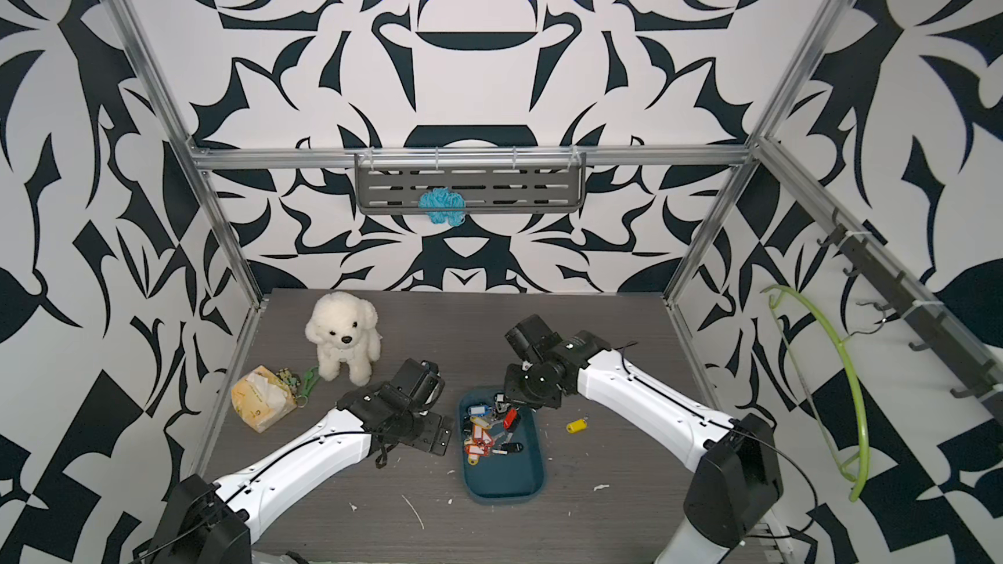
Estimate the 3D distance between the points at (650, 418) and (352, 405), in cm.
37.2
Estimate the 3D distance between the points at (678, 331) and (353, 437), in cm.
101.1
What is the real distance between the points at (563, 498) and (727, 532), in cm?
42.8
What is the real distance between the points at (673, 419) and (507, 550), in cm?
45.7
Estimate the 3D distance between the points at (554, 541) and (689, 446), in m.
0.440
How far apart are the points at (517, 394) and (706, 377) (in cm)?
65.0
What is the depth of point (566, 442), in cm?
96.5
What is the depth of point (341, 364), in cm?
104.9
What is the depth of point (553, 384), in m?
0.627
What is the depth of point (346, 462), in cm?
53.7
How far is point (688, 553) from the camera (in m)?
0.580
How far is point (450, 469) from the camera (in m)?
0.913
